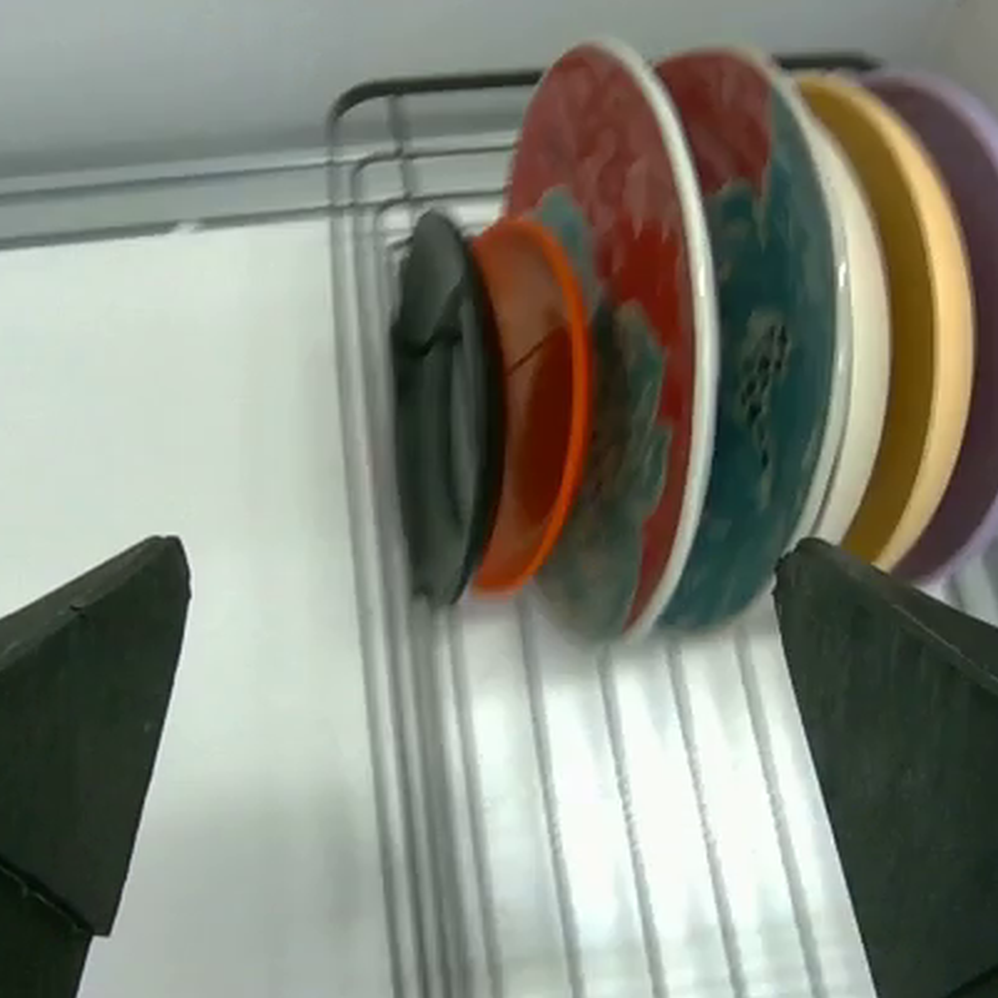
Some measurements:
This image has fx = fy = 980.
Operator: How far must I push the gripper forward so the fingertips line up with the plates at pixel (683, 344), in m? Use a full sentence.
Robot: The gripper's remaining advance to be level with the plates at pixel (683, 344) is 0.124 metres.
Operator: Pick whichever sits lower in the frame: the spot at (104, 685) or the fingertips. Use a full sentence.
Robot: The spot at (104, 685) is lower in the frame.
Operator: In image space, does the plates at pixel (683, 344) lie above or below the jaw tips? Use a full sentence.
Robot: The plates at pixel (683, 344) appears above the jaw tips in the camera image.
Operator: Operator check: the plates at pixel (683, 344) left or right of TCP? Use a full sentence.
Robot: Horizontally, the plates at pixel (683, 344) is offset from the gripper to the right.
